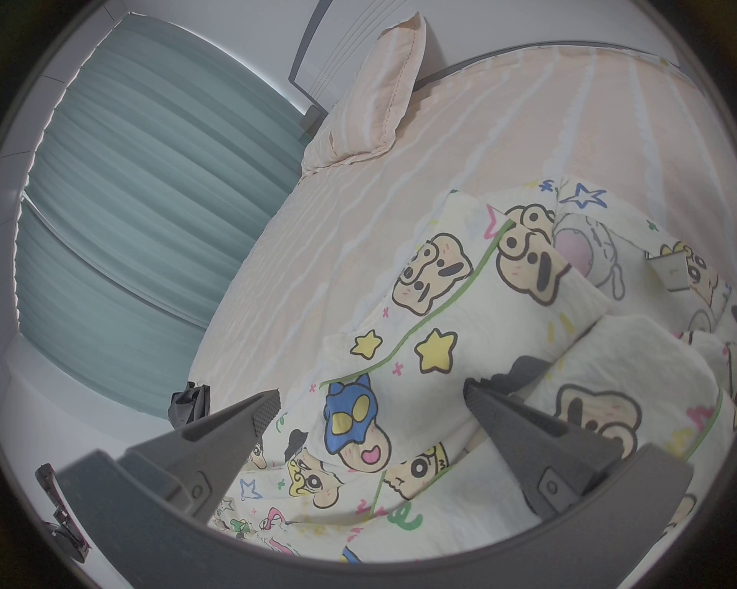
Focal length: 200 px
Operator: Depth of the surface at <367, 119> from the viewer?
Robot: 32.1 cm.
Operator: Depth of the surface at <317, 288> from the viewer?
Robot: 23.3 cm.
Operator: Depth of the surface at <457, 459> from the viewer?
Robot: 7.1 cm.
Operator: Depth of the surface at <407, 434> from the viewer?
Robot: 7.9 cm.
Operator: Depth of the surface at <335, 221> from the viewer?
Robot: 29.3 cm.
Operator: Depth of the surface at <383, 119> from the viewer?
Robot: 32.2 cm.
